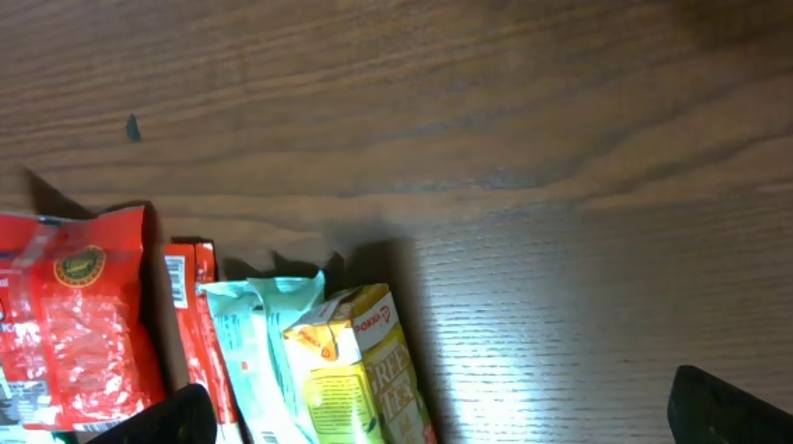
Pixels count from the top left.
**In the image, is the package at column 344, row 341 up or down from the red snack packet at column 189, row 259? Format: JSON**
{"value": "down"}

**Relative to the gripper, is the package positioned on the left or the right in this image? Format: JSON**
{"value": "left"}

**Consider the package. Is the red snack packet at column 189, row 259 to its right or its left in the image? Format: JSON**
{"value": "left"}

